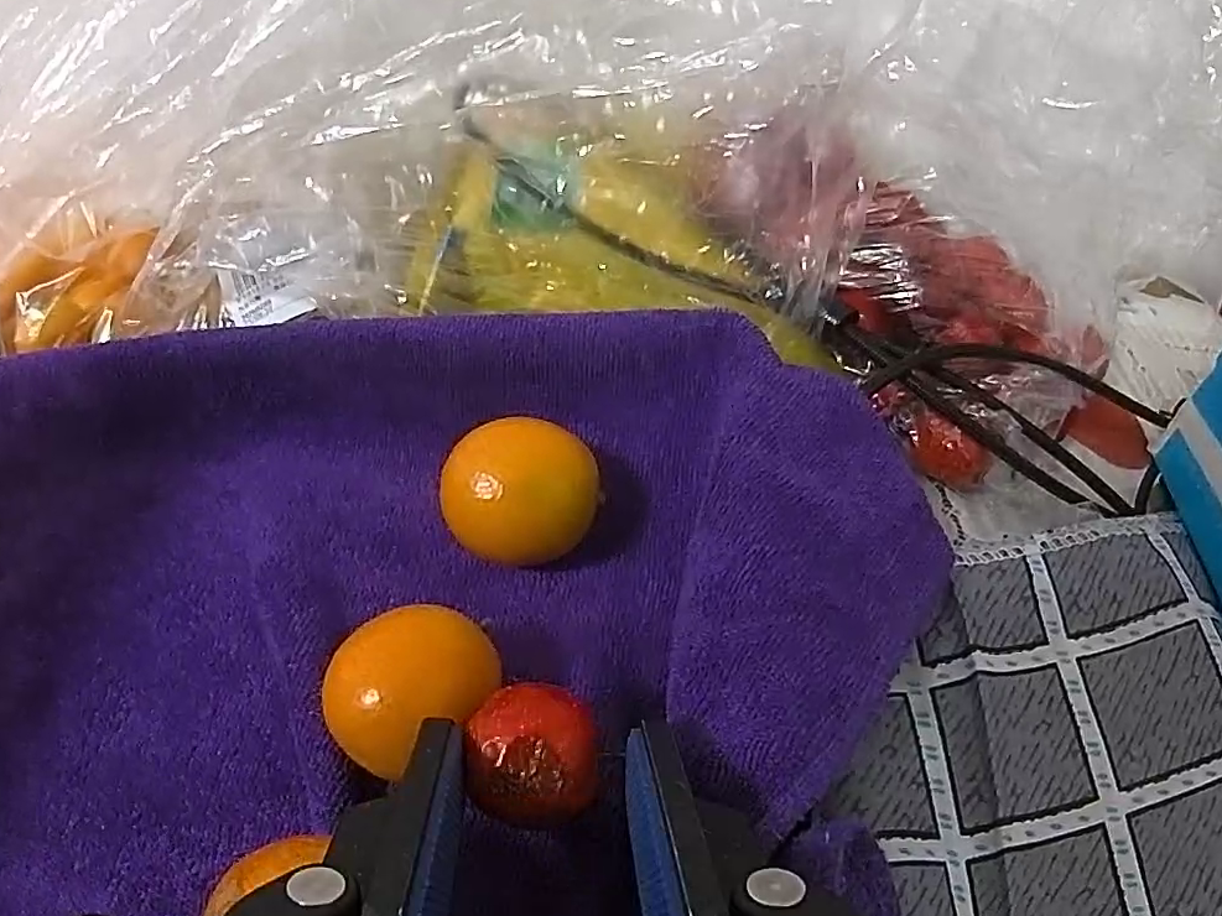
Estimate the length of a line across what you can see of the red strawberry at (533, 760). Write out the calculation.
Physical span ≈ 2.3 cm
Endpoints: (533, 683), (533, 825)
Span in pixels = 825 - 683 = 142 px
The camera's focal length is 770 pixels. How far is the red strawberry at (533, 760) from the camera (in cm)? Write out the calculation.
Distance = focal length * physical span / span in pixels = 770 * 2.3 / 142 = 12.5 cm
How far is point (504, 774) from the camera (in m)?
0.114
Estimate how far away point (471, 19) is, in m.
0.182
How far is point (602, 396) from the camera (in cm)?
17.9
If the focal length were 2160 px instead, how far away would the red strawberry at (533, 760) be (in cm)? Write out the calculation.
Distance = focal length * physical span / span in pixels = 2160 * 2.3 / 142 = 35.0 cm
